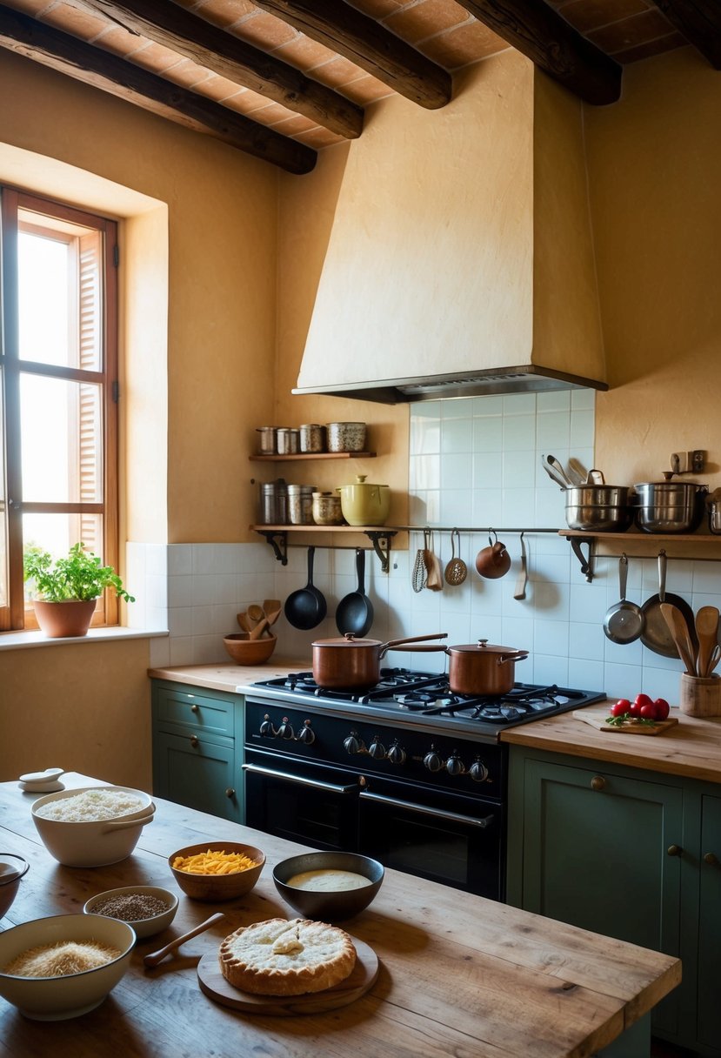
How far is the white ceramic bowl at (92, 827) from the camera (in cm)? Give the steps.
Edges: (32, 820), (155, 809)
True span ≈ 21.8 cm
Span in pixels = √((155 − 32)² + (820 − 809)²) = 123 px
Focal length ≈ 890 px
Distance = focal length × true span / span in pixels = 890 × 21.8 / 123 = 157.7 cm
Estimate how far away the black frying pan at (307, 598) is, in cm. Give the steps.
Edges: (307, 548), (323, 621)
True span ≈ 32.5 cm
Span in pixels = √((323 − 307)² + (621 − 548)²) = 75 px
Distance = focal length × true span / span in pixels = 890 × 32.5 / 75 = 385.7 cm
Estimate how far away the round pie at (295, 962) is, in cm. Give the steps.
Edges: (218, 957), (356, 957)
True span ≈ 18.6 cm
Span in pixels = 356 − 218 = 138 px
Distance = focal length × true span / span in pixels = 890 × 18.6 / 138 = 120.0 cm
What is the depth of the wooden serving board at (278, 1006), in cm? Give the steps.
Edges: (199, 988), (379, 973)
True span ≈ 23.2 cm
Span in pixels = √((379 − 199)² + (988 − 973)²) = 181 px
Distance = focal length × true span / span in pixels = 890 × 23.2 / 181 = 114.1 cm
